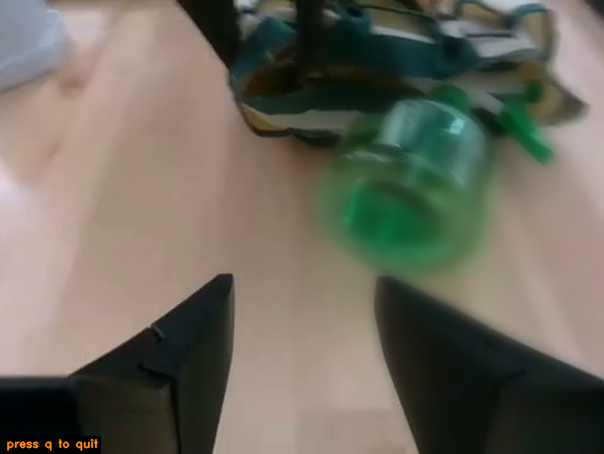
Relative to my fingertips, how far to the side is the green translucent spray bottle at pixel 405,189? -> right by 5.2 cm
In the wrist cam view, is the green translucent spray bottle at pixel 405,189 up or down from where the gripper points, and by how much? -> up by 0.5 cm
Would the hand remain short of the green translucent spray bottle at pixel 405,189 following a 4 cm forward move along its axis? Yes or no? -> yes
